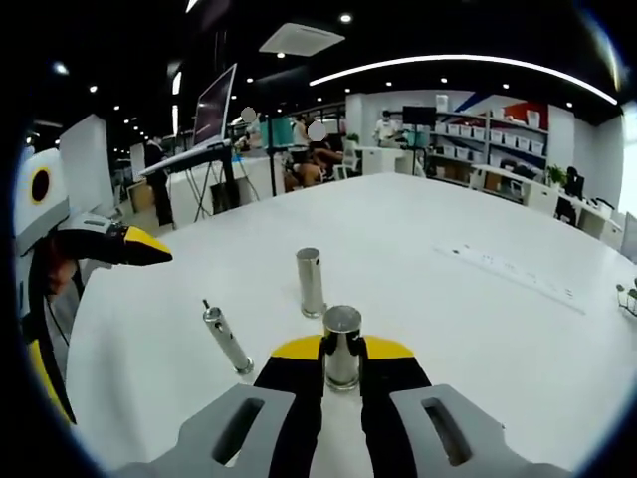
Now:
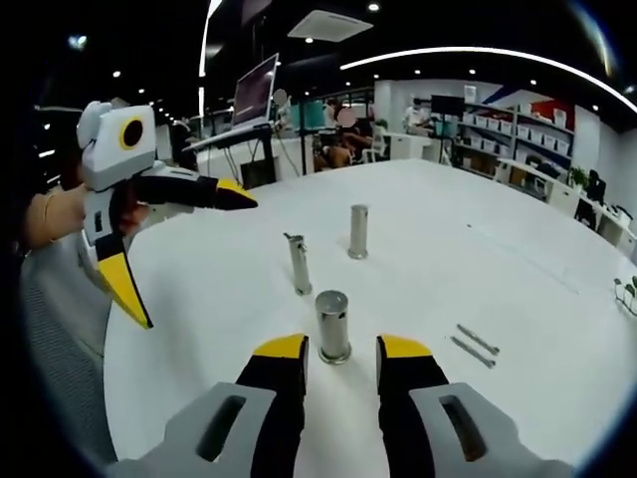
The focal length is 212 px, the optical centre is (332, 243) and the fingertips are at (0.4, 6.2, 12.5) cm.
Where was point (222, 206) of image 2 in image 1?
[136, 261]
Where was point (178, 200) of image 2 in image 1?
[94, 256]
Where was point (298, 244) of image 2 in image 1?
[215, 322]
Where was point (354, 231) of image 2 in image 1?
[306, 283]
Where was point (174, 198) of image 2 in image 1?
[90, 253]
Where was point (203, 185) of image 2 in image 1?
[112, 238]
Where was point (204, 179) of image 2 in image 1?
[113, 231]
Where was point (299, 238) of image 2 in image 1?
[216, 313]
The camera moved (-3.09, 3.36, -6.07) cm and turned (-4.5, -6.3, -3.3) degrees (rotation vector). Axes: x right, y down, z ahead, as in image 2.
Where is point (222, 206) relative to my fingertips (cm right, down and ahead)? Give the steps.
In image 1: (136, 261)
Lens distortion: too large to triangulate
Depth by eye ≈ 19.1 cm
Right of the camera ≈ -11.1 cm
Down from the camera ≈ -3.7 cm
From the fingertips = (right, down, depth) − fingertips = (-11.1, -3.7, 19.1) − (0.4, 6.2, 12.5) = (-11.5, -9.9, 6.6) cm
Would the fingertips close on that exact spot? no
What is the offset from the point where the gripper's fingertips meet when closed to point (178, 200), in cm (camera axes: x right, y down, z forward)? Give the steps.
In image 1: (94, 256)
Lens distortion: too large to triangulate
Depth by eye ≈ 16.7 cm
Right of the camera ≈ -15.3 cm
Down from the camera ≈ -4.2 cm
From the fingertips = (right, down, depth) − fingertips = (-15.3, -4.2, 16.7) − (0.4, 6.2, 12.5) = (-15.7, -10.4, 4.2) cm
Would the fingertips close on that exact spot? no
